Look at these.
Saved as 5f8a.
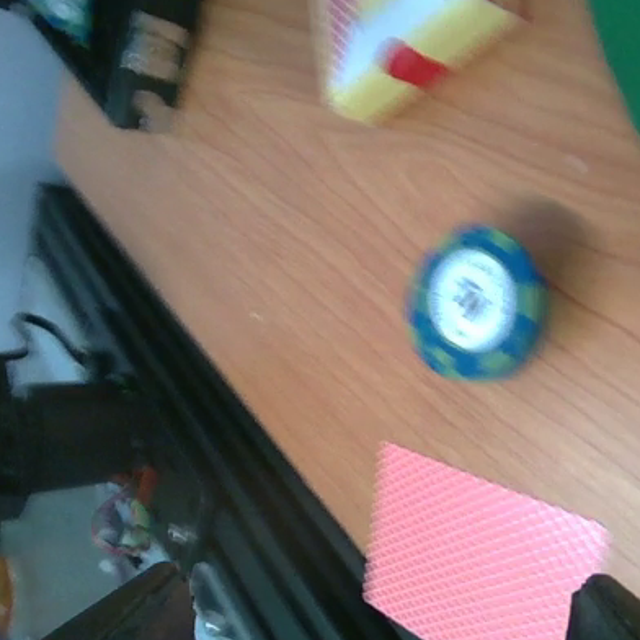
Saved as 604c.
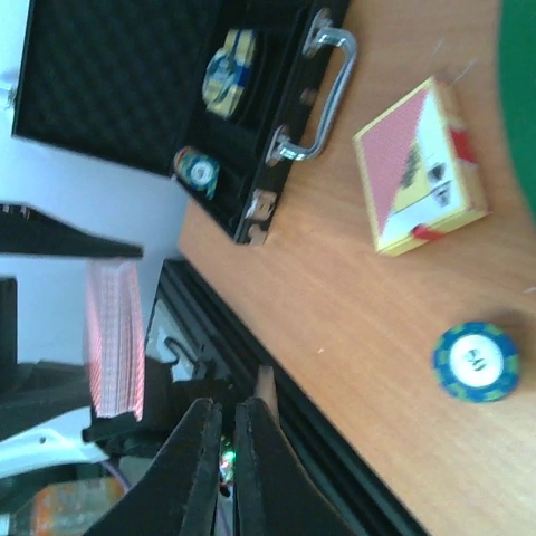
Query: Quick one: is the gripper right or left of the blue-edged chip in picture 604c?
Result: Left.
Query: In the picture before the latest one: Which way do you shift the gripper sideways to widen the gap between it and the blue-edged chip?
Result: Left.
